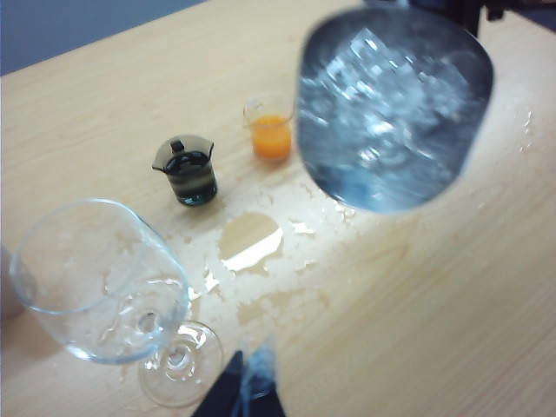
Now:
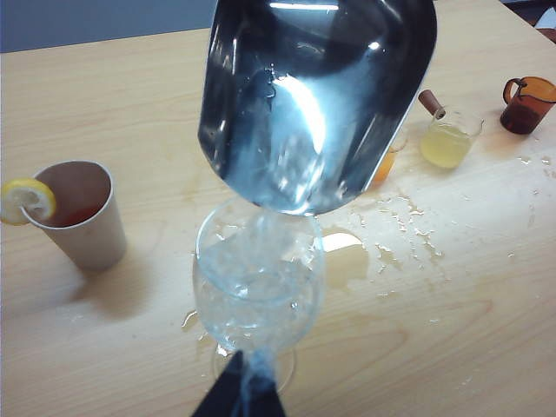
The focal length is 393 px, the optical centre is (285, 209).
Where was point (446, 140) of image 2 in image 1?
hidden
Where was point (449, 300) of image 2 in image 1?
[365, 254]
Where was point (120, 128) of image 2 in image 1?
[13, 169]
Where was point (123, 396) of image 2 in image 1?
out of view
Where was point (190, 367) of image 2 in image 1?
[117, 390]
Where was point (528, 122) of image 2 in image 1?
hidden
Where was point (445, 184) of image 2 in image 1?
hidden
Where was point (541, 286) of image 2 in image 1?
[451, 218]
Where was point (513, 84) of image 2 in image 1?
hidden
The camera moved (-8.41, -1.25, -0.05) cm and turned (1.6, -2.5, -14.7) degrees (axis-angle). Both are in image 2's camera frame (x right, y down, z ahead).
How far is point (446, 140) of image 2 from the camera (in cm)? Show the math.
In image 1: hidden, so can't triangulate
Estimated depth ≈ 50.2 cm
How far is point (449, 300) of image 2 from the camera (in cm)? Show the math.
In image 1: (365, 254)
Lens distortion: small
Corrected for the turn = (365, 254) rotated by (-1.6, 2.5, 14.7) degrees = (368, 287)
Disparity in x = 368 - 449 = -81 px
Pixels from centre = 368 - 285 = 83 px
Depth = (focal length · move right - pixels from centre · move ahead) / disparity = (393 · (-8.41) - 83 · (-0.05)) / (-81) = (-3305.13 - (-4.15)) / (-81) = -3300.98 / (-81) = 40.8 cm
